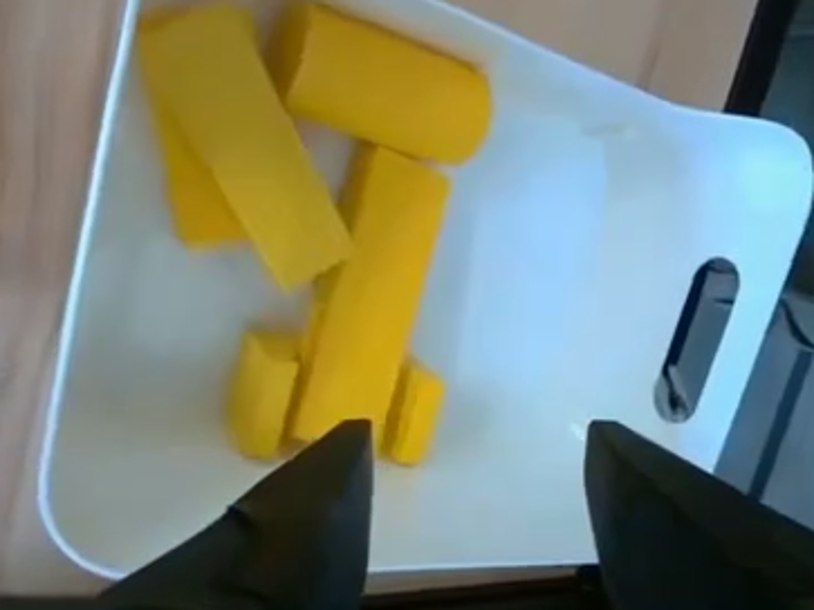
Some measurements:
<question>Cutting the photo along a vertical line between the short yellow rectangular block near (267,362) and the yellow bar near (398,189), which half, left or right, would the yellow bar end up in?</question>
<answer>right</answer>
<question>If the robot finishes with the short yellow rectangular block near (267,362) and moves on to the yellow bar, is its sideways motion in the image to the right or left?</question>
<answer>right</answer>
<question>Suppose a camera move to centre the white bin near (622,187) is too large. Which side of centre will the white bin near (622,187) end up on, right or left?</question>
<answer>left</answer>
